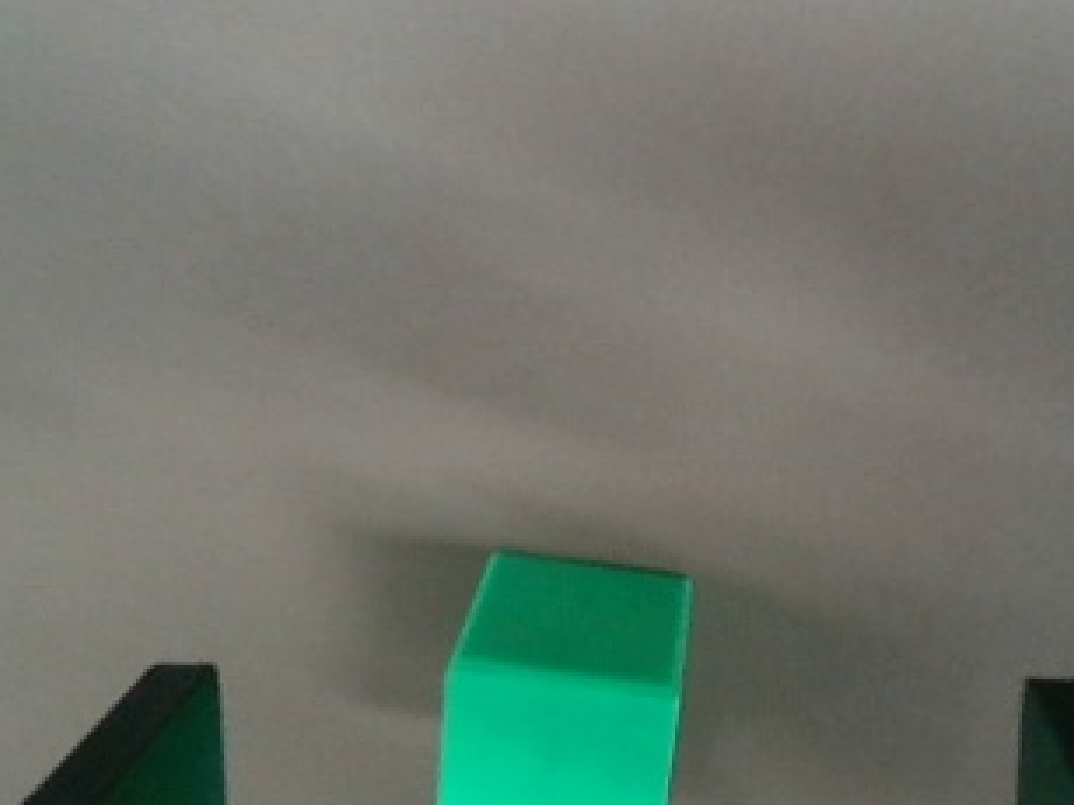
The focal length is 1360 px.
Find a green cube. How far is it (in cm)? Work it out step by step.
Pixel: (568, 663)
Endpoints: (446, 703), (675, 732)
Apparent span = sqrt((675 - 446)^2 + (732 - 703)^2) = 231 px
Actual span ≈ 3.1 cm
Distance from the camera = focal length * actual span / apparent span = 1360 * 3.1 / 231 = 18.3 cm
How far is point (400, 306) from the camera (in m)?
0.196
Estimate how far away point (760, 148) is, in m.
0.187
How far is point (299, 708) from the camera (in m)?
0.217
